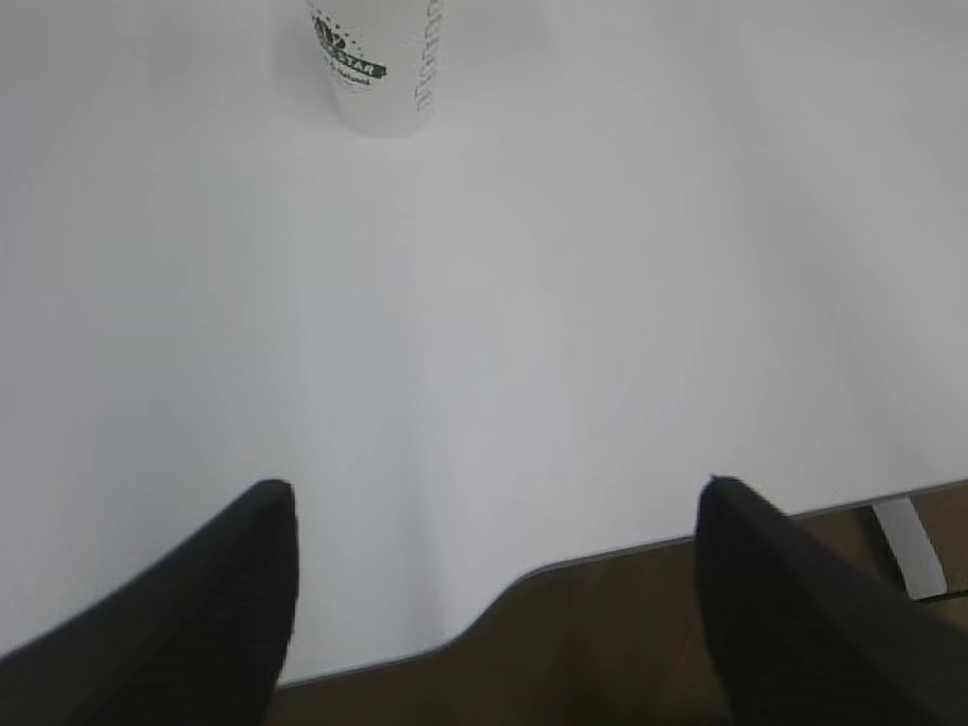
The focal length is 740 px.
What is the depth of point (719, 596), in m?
0.106
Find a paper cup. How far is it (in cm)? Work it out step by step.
Pixel: (381, 44)
Edges: (328, 68), (436, 68)
Span in pixels = 436 - 328 = 108 px
Real span ≈ 5.7 cm
Depth = focal length × real span / span in pixels = 740 × 5.7 / 108 = 39.1 cm
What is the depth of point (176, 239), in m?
0.393
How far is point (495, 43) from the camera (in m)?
0.480
